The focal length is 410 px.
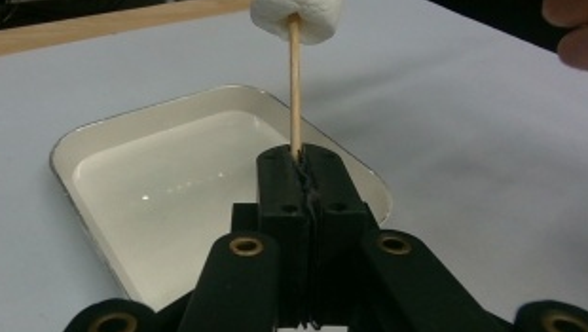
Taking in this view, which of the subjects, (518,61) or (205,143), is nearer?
(205,143)

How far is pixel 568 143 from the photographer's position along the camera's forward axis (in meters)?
0.34

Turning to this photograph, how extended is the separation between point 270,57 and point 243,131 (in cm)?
11.9

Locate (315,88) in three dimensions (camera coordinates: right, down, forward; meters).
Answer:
(0.017, -0.065, 0.346)

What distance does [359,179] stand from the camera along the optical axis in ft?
0.81

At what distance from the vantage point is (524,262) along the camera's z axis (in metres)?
0.24

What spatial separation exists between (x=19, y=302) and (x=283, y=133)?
18.1cm

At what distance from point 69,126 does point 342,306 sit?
246 millimetres

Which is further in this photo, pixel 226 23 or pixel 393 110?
pixel 226 23

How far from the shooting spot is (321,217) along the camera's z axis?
0.08 meters

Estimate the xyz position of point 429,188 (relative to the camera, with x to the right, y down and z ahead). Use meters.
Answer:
(0.086, 0.015, 0.272)

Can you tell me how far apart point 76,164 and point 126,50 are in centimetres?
15.6

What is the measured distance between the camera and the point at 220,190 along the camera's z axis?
23.7 cm

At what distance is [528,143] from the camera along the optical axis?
332 millimetres

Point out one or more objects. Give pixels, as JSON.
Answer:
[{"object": "wooden skewer", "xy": [294, 82]}]

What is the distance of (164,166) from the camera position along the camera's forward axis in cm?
24.5

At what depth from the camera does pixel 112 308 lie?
0.190 feet

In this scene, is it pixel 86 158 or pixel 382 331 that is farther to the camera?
pixel 86 158
